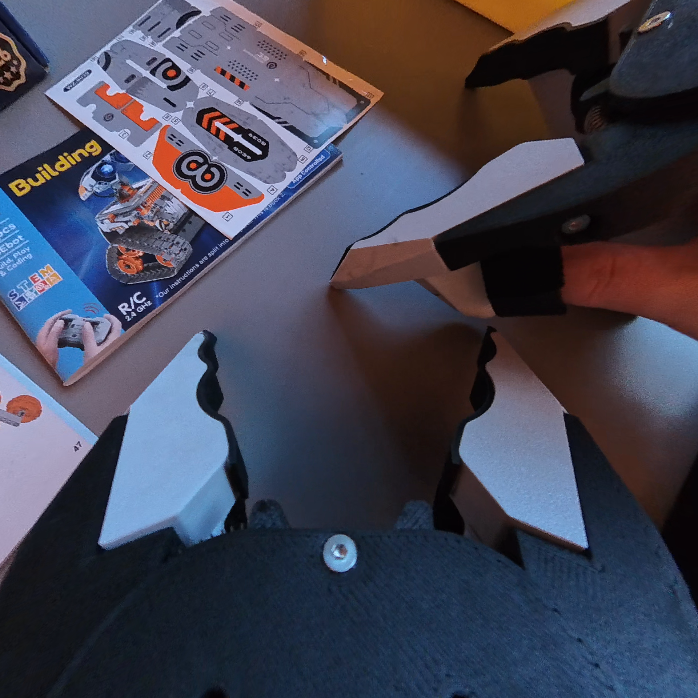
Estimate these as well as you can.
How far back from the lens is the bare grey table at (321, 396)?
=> 13.9 cm or so.
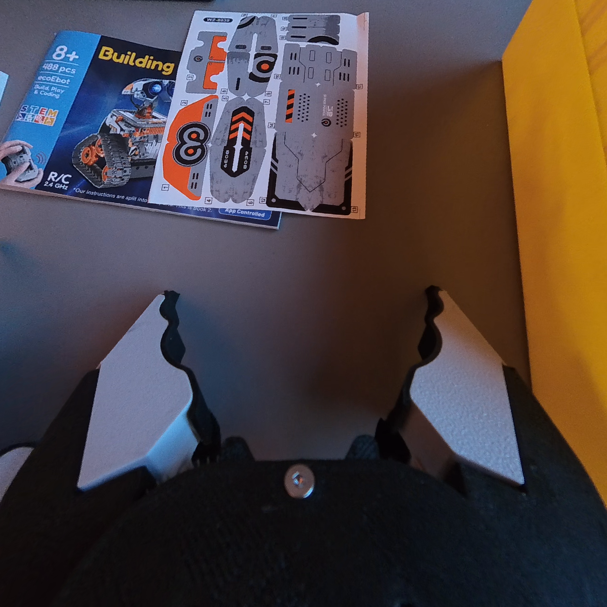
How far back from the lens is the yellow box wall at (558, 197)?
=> 12.2 cm or so.
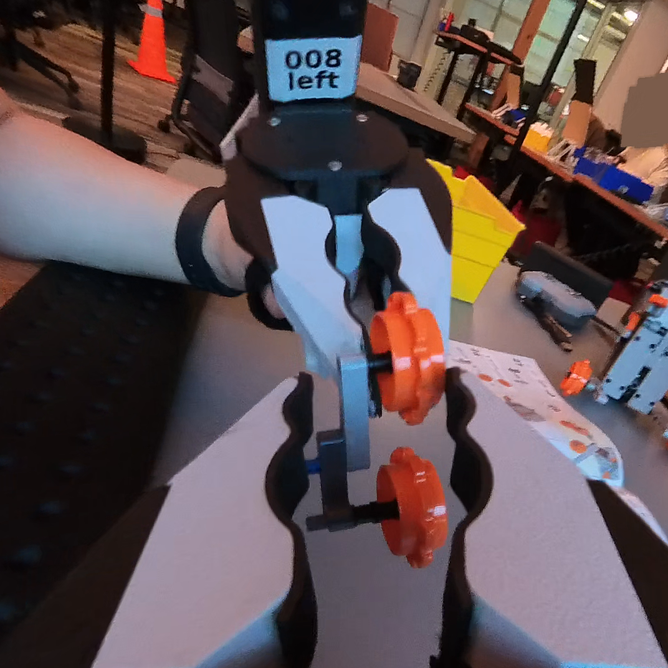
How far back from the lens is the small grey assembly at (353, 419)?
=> 15.1 cm or so.
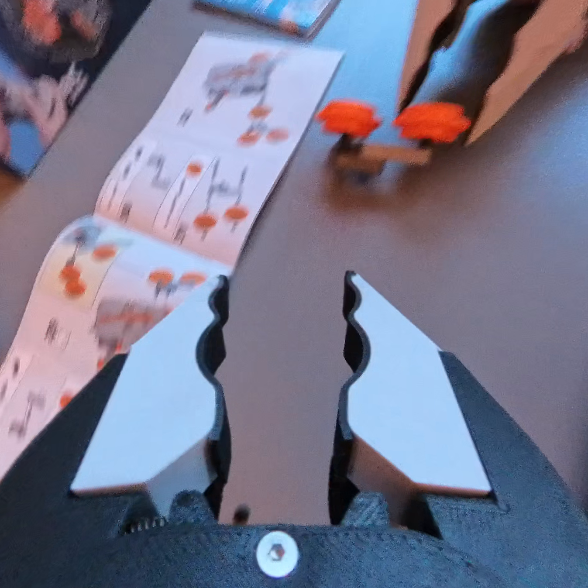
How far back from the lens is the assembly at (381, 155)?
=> 20.7 cm or so.
